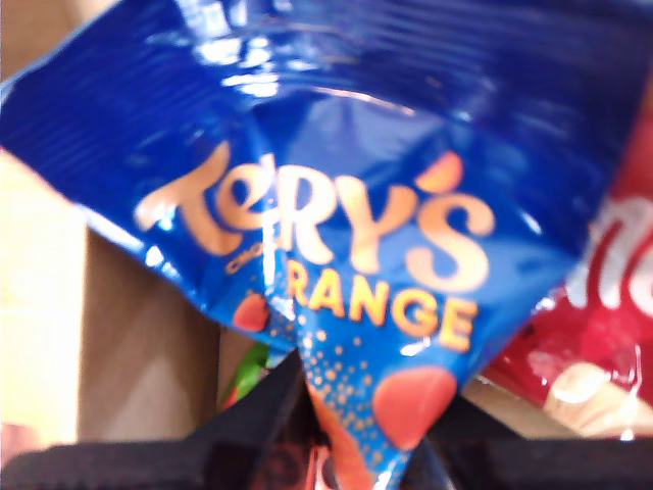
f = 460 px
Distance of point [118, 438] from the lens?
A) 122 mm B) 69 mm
A
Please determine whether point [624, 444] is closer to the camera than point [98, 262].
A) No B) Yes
B
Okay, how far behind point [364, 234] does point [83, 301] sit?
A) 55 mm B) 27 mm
B
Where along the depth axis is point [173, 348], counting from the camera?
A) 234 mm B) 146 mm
B
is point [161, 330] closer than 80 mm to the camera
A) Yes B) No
B
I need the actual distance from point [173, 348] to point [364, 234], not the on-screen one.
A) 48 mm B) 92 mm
B
